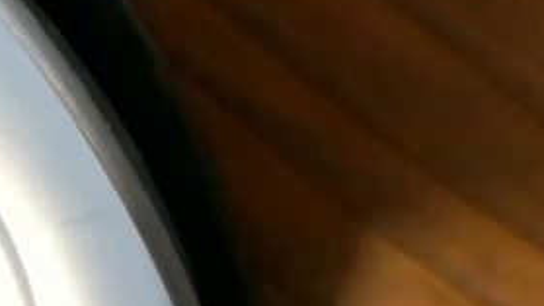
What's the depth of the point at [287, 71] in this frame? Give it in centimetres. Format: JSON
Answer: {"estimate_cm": 10.8}
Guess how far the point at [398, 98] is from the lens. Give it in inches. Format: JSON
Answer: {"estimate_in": 4.3}
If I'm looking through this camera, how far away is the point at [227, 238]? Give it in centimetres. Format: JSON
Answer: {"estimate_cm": 11.6}
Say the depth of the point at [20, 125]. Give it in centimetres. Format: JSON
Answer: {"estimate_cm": 10.3}
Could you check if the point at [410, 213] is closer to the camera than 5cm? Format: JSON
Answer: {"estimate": false}
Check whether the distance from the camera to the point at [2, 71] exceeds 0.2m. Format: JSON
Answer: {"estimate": false}
